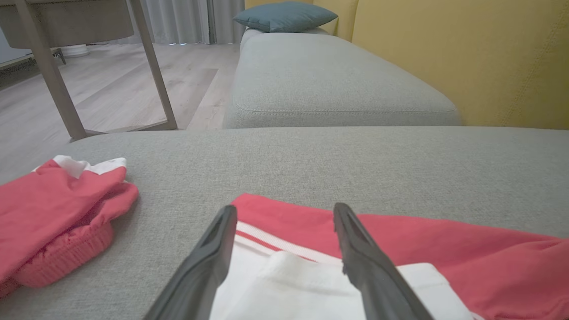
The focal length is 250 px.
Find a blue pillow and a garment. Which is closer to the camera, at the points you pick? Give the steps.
Blue pillow: at (289, 16), depth ≈ 138.0 cm
Garment: at (36, 228), depth ≈ 15.4 cm
Comparison: 15.4 < 138.0
Answer: garment
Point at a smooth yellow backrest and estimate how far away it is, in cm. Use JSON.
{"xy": [508, 53], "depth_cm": 49.0}
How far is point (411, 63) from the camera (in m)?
0.82
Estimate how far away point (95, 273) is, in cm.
16.3
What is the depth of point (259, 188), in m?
0.23
